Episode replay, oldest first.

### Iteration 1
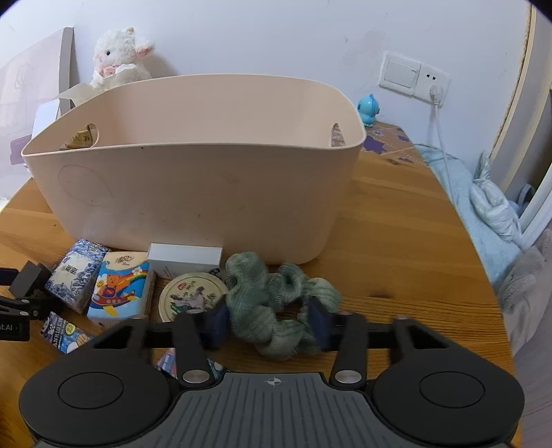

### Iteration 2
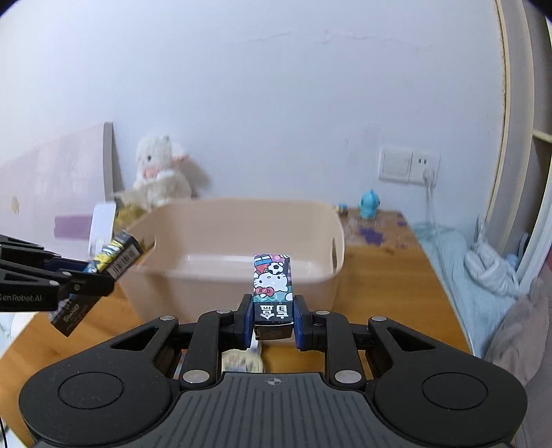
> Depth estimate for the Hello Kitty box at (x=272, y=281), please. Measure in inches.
5.6 in
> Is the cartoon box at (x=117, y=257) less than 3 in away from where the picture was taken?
No
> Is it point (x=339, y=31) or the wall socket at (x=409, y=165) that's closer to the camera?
Point (x=339, y=31)
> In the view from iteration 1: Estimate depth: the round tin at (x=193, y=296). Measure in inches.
6.8 in
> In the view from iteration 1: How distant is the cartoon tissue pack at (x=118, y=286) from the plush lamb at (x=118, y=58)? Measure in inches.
19.3 in
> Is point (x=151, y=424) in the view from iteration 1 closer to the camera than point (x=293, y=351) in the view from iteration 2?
Yes
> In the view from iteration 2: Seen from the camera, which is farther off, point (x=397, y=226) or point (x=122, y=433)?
Point (x=397, y=226)
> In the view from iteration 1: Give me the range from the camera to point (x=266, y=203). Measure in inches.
6.1 in
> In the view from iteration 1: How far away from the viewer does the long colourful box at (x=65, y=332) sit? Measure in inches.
5.3 in
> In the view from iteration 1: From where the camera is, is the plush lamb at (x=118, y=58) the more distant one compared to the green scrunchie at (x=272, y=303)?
Yes
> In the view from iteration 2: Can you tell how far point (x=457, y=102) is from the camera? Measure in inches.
18.6 in
